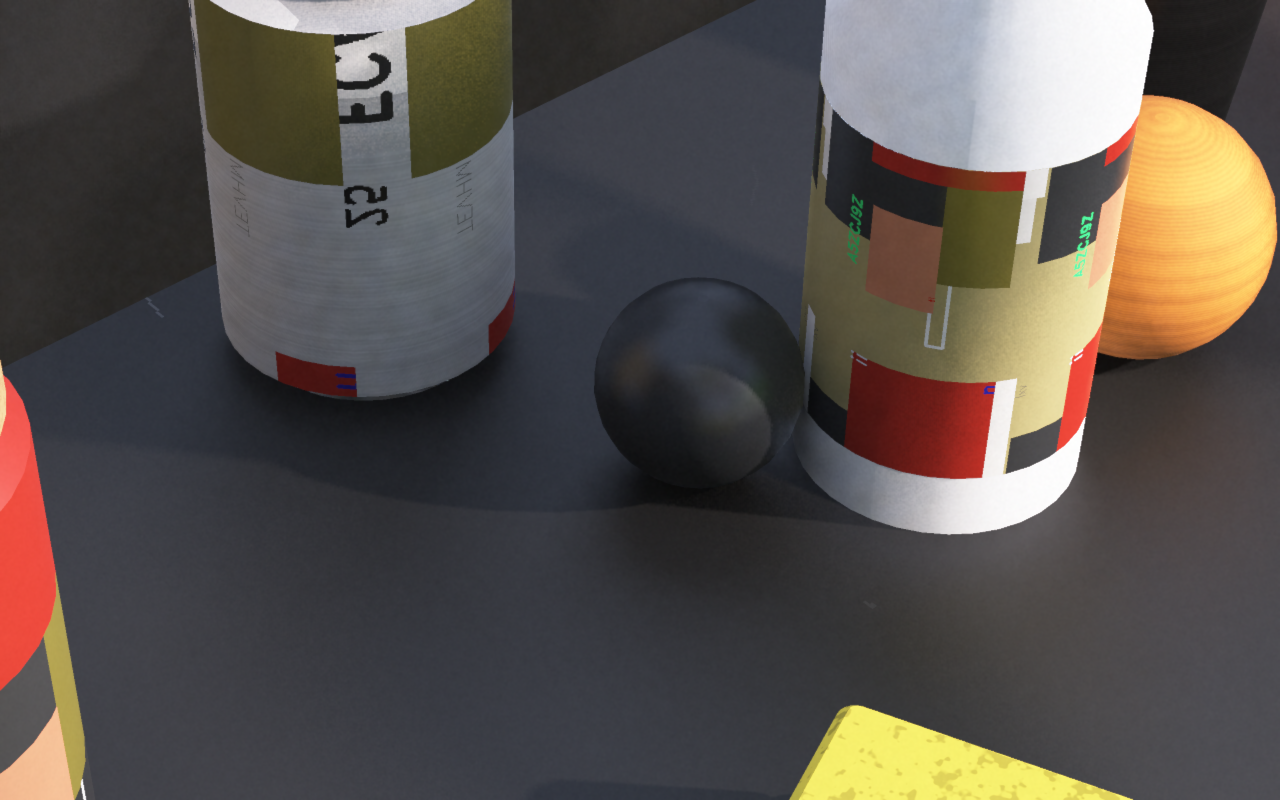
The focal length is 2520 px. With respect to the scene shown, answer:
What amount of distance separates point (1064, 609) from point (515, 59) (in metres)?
0.614

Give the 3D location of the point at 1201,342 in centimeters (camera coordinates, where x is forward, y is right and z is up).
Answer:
(53.8, 12.0, 1.2)

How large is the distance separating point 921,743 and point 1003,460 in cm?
8.6

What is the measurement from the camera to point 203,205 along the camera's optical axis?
977mm

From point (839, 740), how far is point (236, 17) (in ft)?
0.584

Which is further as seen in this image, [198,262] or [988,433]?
[198,262]

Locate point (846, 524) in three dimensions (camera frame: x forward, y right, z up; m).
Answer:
(0.512, 0.042, -0.025)

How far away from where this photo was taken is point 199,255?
988 mm

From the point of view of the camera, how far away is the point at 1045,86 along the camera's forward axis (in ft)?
1.458

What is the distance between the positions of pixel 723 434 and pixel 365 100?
95 mm

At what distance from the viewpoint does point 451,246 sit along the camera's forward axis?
1.687ft

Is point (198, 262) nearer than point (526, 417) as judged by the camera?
No

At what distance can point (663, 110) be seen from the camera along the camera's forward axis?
0.628m

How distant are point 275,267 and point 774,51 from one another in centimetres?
18.6

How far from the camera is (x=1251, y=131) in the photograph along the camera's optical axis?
0.626 metres

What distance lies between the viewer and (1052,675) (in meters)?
0.480

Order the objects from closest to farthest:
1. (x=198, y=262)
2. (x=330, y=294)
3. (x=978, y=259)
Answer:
(x=978, y=259)
(x=330, y=294)
(x=198, y=262)

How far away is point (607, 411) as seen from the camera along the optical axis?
0.503 metres

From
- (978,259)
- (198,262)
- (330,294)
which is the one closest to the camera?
(978,259)

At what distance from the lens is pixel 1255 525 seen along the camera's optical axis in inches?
20.25

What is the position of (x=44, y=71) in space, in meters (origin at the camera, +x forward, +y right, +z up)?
(0.890, -0.210, 0.116)
